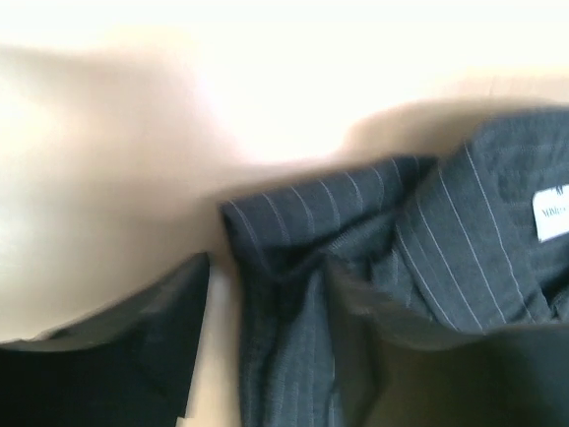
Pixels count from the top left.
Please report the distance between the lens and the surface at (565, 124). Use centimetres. about 15.9cm
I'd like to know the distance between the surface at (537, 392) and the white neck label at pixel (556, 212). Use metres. about 0.173m
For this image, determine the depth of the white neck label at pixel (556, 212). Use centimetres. about 17.1cm
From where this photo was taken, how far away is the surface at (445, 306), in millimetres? about 156mm
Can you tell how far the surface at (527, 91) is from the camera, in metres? about 0.183m
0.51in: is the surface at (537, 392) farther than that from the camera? yes
